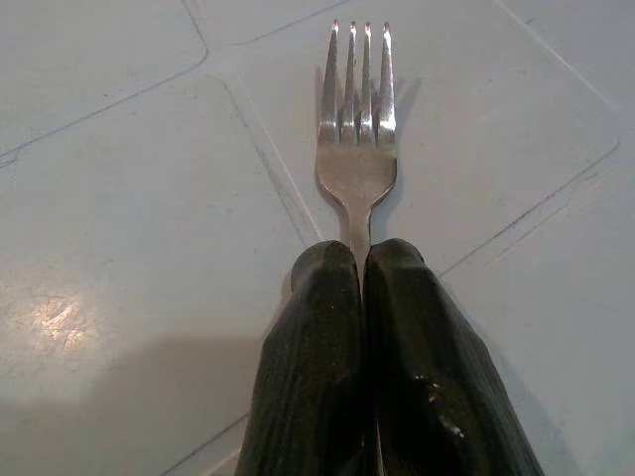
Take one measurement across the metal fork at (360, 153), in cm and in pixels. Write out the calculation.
True span ~ 2.5 cm
Endpoints: (317, 153), (396, 153)
Apparent span = 396 - 317 = 79 px
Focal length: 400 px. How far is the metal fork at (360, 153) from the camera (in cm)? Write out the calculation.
Depth = focal length * true span / apparent span = 400 * 2.5 / 79 = 12.7 cm
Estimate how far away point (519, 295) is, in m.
0.10
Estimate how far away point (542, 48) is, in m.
0.14
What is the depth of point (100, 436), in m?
0.09
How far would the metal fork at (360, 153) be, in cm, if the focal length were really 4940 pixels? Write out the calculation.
Depth = focal length * true span / apparent span = 4940 * 2.5 / 79 = 156.3 cm
